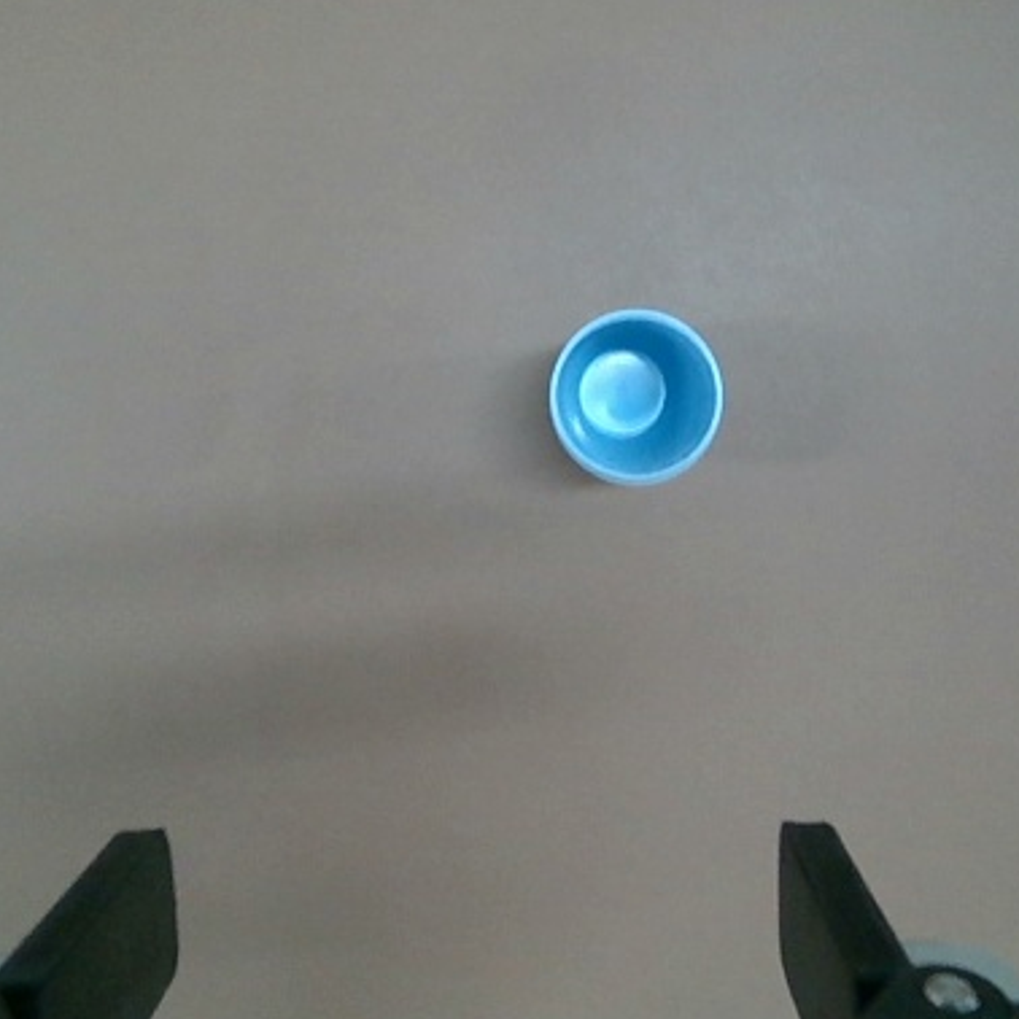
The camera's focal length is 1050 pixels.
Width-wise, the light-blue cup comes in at 8.7 centimetres.
